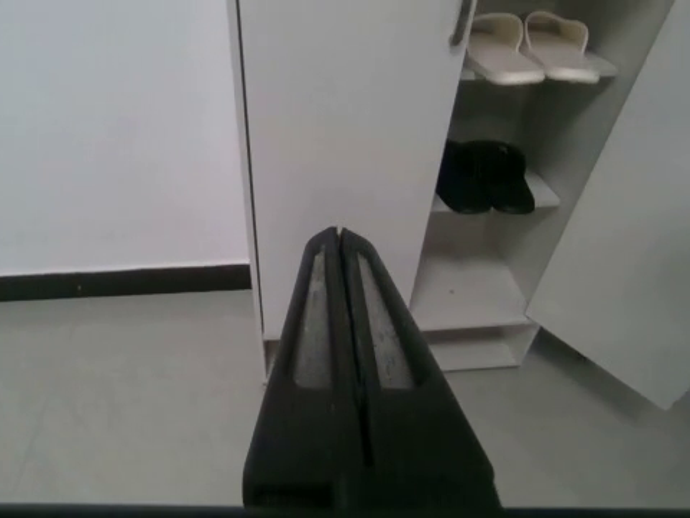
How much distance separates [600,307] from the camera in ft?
2.898

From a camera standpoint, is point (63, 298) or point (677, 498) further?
point (63, 298)

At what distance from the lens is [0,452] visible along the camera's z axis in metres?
0.870

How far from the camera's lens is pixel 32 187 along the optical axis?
3.150ft

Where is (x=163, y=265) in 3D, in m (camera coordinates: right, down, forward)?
(-0.460, 0.016, 1.152)

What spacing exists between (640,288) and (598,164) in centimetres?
21.6

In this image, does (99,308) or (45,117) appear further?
(99,308)

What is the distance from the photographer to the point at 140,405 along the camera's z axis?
0.972 metres

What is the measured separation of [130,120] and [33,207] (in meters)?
0.323

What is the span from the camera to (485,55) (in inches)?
28.56

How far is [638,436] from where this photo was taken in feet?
3.401

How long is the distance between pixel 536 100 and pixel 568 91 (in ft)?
0.354

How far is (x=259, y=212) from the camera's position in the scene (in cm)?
71.4

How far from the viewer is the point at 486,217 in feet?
3.956

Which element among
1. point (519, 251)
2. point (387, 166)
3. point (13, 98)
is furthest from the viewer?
point (519, 251)

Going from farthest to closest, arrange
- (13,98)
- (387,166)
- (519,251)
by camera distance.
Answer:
(519,251) → (13,98) → (387,166)

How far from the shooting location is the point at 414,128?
0.674 metres

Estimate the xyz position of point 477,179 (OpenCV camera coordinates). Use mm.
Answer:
(247, -150, 916)

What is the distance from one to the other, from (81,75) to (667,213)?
39.72 inches

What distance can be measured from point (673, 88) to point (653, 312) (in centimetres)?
35.2

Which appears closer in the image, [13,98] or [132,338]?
[13,98]

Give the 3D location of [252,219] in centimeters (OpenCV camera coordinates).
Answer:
(-14.2, -6.0, 70.8)

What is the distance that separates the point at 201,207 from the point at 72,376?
48.0 centimetres
